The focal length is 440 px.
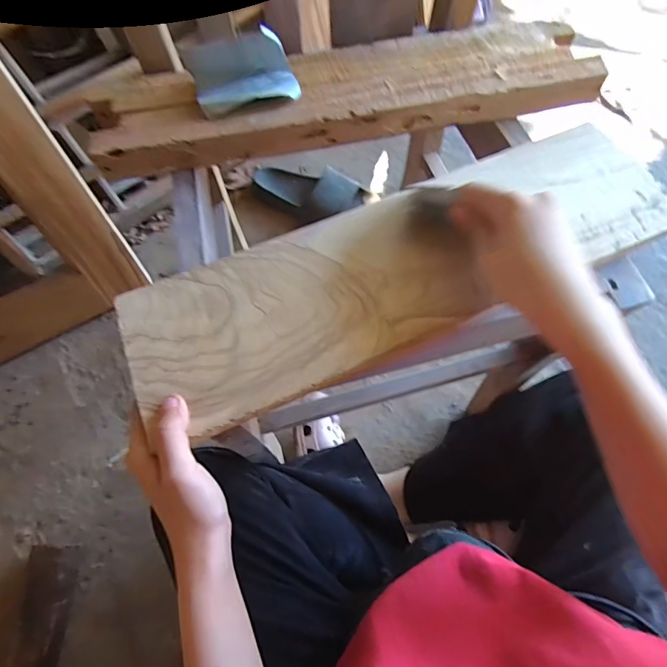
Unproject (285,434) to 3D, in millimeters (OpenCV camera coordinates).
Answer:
(-72, 149, 653)

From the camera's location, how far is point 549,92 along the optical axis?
41.3cm

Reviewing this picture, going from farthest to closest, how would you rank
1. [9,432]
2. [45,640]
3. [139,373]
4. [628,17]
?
[628,17] → [9,432] → [45,640] → [139,373]

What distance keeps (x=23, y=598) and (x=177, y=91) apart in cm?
68.7

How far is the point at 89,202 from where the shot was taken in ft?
2.36

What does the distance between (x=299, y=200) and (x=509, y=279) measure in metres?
0.67

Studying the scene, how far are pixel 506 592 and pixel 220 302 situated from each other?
0.31 metres

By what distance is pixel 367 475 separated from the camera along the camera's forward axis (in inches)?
23.29

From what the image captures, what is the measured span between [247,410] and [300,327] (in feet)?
0.24

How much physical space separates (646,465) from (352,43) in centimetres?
45.9

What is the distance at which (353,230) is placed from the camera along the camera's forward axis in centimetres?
36.2

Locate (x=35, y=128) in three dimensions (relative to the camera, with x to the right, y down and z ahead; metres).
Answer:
(-0.425, -0.292, 0.629)

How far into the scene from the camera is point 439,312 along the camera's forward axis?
32.8 centimetres

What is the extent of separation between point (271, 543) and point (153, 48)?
1.669ft

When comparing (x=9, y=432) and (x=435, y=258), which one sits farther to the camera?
(x=9, y=432)

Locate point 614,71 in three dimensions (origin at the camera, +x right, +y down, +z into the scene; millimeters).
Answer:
(704, -656, 1106)

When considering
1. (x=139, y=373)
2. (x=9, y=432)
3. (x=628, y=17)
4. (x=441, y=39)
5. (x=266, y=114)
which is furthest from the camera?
(x=628, y=17)

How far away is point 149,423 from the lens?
300mm

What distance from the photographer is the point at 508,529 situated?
0.58 metres

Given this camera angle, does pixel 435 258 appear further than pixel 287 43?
No

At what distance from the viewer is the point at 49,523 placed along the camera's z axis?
696mm

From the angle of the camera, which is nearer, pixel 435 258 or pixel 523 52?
pixel 435 258

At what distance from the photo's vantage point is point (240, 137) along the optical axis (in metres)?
0.40
